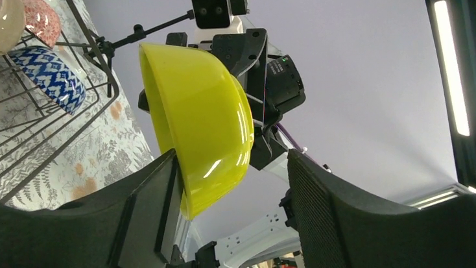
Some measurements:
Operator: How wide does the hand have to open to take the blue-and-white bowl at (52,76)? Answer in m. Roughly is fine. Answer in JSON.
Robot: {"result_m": 0.05}
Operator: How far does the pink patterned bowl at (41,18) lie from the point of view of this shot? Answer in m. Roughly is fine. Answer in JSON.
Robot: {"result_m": 0.37}
